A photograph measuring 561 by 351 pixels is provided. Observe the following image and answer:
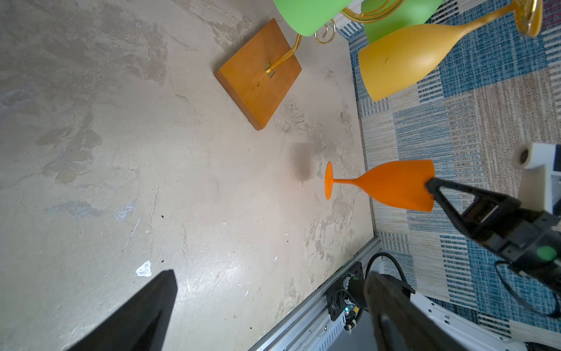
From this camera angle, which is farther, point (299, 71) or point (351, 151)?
point (351, 151)

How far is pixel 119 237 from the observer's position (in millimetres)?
226

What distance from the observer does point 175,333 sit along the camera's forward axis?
255 mm

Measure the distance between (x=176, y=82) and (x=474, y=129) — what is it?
30.94 inches

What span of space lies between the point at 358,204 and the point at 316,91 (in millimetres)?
381

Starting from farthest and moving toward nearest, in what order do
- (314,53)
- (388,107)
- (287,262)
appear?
1. (388,107)
2. (314,53)
3. (287,262)

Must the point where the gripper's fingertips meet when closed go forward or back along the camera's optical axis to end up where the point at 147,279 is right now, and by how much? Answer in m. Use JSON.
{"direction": "forward", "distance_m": 0.147}

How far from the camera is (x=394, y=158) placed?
0.727 m

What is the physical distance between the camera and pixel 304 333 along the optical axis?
0.423m

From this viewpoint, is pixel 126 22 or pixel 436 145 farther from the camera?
pixel 436 145

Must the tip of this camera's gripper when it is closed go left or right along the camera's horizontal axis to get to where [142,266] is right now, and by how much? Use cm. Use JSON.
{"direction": "left", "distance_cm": 15.3}

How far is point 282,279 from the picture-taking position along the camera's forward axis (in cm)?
39.3

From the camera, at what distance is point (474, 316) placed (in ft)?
1.954

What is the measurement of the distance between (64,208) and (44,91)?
111mm

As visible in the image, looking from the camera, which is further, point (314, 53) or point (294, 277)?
point (314, 53)

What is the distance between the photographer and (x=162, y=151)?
0.875 feet

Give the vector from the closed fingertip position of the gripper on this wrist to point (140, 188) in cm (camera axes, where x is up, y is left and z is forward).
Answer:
(2.9, 15.9, 15.1)

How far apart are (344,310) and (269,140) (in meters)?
0.478

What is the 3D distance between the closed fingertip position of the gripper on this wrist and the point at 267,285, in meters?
0.312

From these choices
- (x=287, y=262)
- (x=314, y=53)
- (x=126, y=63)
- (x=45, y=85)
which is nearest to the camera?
(x=45, y=85)

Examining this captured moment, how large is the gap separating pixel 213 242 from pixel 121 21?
0.304 metres

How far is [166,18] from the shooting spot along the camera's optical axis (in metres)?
0.289

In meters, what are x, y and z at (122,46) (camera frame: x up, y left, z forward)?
(0.144, 0.184, 0.248)

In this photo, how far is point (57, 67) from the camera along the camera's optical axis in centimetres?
20.6

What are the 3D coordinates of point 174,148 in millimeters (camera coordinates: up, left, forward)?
(28, 134, 277)

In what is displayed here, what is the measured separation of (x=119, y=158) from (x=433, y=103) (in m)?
0.838

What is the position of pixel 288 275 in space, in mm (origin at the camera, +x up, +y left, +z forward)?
(-206, -40, 407)
